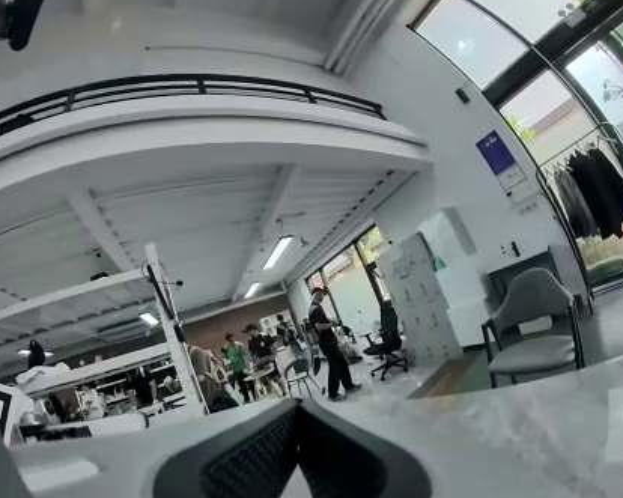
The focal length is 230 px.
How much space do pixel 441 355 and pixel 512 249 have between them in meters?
1.624

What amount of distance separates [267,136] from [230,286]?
3.549 meters

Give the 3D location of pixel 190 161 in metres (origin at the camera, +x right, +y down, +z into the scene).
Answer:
(-0.866, -0.661, 1.533)

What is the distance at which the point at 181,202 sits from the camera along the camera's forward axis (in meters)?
2.233

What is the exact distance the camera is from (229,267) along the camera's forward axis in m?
4.353

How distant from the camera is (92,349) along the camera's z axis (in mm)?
3551

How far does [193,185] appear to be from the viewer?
2.104 metres

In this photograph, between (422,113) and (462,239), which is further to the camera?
(422,113)

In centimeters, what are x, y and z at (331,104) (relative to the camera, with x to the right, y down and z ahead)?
(28.2, -197.3, 293.9)

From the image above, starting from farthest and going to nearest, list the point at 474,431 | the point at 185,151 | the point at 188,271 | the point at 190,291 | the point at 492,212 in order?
1. the point at 190,291
2. the point at 188,271
3. the point at 492,212
4. the point at 185,151
5. the point at 474,431

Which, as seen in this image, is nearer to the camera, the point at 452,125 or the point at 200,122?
the point at 200,122

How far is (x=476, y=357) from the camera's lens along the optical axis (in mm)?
2151

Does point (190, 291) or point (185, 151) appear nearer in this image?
point (185, 151)

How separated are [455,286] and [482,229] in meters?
0.827

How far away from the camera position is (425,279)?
2835 mm

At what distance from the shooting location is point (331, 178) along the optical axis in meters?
3.046

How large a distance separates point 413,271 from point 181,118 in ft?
10.001

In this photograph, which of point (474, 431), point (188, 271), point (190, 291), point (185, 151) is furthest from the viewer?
point (190, 291)

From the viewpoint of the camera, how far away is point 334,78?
363.2 centimetres

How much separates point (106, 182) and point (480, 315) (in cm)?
364.4

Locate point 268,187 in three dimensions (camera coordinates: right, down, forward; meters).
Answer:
(-0.500, -0.738, 2.683)

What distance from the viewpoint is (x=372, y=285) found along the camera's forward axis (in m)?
4.511

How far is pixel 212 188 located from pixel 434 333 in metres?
3.247
